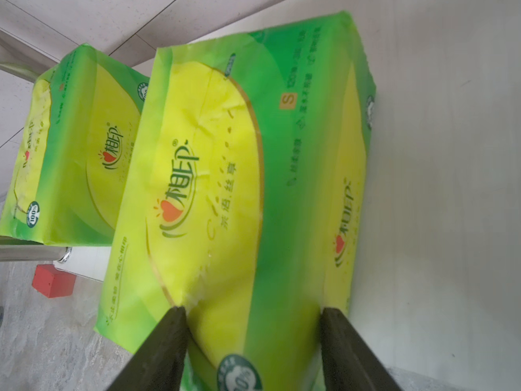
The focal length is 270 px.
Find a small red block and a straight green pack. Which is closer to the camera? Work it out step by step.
Small red block: at (54, 282), depth: about 35.7 cm
Straight green pack: at (88, 95), depth: about 19.5 cm
Comparison: 19.5 < 35.7
Answer: straight green pack
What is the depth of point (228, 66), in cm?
10.8
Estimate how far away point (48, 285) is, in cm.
36.1
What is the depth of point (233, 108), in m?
0.10
